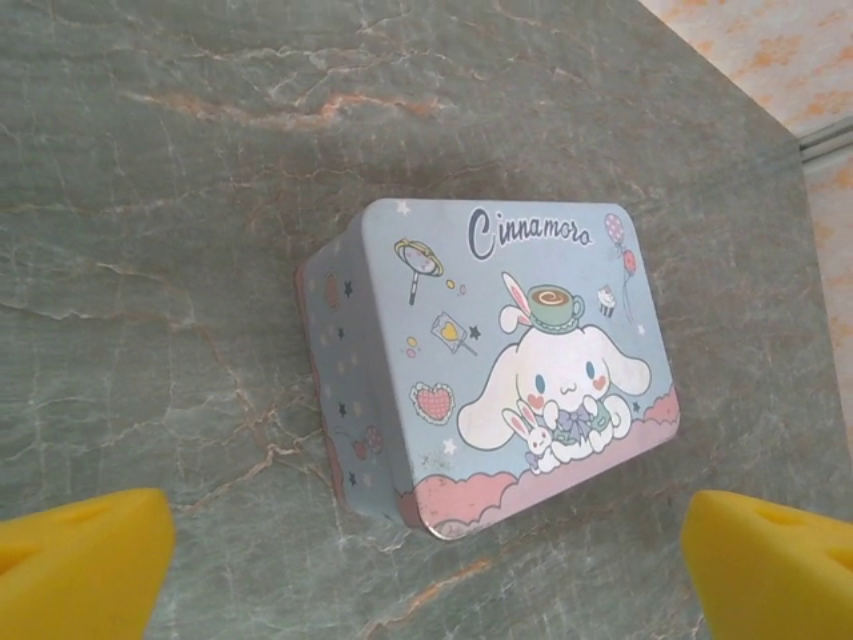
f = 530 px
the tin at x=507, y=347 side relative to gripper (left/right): right
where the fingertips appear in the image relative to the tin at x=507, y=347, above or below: below
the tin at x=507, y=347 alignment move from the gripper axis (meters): 0.033 right / 0.033 down
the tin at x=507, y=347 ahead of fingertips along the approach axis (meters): 0.123
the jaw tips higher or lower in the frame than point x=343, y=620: higher
